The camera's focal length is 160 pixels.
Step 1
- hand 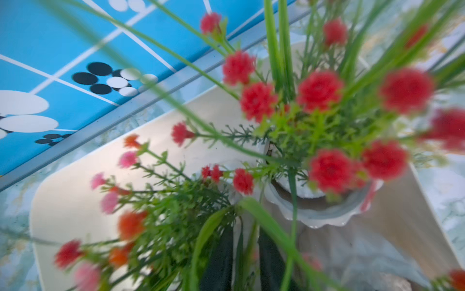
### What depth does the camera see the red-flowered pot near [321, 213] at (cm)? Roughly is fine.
Close to 11 centimetres.

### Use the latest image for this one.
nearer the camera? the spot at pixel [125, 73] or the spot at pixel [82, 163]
Should be the spot at pixel [82, 163].

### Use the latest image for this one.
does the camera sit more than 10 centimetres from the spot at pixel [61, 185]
Yes

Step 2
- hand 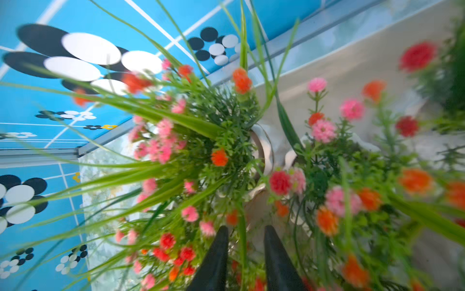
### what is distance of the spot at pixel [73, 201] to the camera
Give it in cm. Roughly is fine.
That's 50 centimetres.

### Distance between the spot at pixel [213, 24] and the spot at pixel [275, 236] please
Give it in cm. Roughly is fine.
23 centimetres

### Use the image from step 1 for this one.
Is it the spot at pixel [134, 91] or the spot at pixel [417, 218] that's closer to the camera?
It looks like the spot at pixel [417, 218] is nearer.

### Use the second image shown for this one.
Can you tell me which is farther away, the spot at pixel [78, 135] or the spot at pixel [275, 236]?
That would be the spot at pixel [78, 135].

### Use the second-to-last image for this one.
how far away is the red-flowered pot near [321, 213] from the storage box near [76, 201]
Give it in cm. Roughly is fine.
About 30 centimetres, straight-line.

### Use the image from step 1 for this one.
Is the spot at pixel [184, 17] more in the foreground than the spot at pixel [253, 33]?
Yes

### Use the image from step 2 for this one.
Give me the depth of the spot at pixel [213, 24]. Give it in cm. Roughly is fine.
Looks like 21 centimetres.

